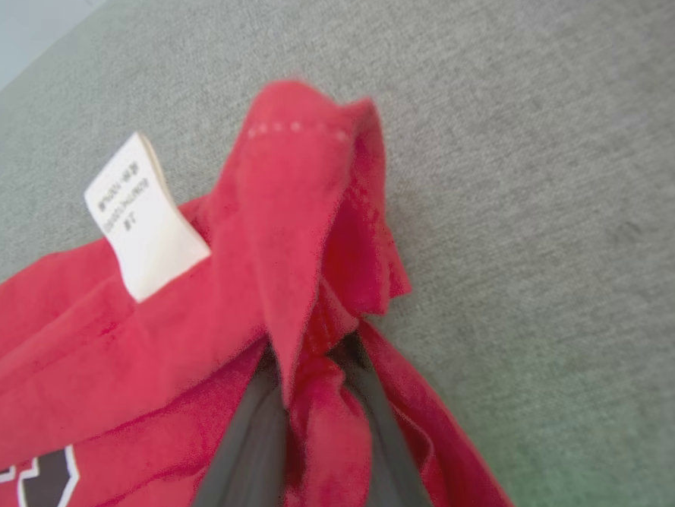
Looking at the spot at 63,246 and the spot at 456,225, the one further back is the spot at 63,246.
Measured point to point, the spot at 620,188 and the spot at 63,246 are 19 cm apart.
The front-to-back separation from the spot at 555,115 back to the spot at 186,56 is 6 cm.
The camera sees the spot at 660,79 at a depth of 9 cm.
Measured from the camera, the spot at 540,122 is 10 cm away.
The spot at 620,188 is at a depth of 9 cm.
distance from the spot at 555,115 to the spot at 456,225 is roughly 4 cm
